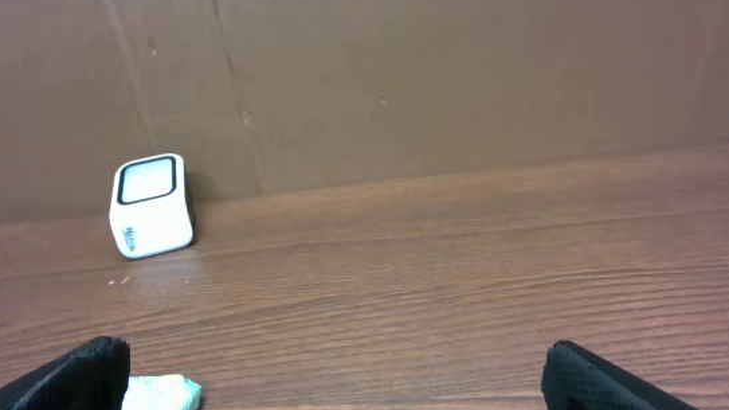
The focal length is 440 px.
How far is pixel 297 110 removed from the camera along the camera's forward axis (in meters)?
0.593

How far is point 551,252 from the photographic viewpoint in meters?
0.434

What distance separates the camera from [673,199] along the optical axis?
495 mm

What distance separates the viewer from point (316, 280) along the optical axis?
437 millimetres

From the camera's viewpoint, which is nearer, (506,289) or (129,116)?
(506,289)

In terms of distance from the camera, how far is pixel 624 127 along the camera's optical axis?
0.600m

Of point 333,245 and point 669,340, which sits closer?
point 669,340

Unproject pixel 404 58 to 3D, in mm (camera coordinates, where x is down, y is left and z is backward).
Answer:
(-187, -50, -560)

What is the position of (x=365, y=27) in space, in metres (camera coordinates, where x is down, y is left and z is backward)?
(-0.221, -0.001, -0.542)

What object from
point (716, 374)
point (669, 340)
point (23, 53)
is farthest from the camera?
point (23, 53)

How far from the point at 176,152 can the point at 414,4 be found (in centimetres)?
38.6

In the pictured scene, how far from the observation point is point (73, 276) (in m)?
0.498

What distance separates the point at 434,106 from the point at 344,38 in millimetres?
148

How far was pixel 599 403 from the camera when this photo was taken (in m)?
0.079

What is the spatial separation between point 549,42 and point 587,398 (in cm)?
55.7

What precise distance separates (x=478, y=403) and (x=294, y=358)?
141mm

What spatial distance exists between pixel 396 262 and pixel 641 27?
1.369 ft

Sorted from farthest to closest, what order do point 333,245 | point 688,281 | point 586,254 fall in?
point 333,245, point 586,254, point 688,281

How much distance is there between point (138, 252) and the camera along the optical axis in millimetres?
512

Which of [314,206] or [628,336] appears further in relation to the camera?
[314,206]

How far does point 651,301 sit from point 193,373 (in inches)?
14.50

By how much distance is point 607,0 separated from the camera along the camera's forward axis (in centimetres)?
52.8

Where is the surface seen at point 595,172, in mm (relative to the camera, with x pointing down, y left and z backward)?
(-42, -295, -576)
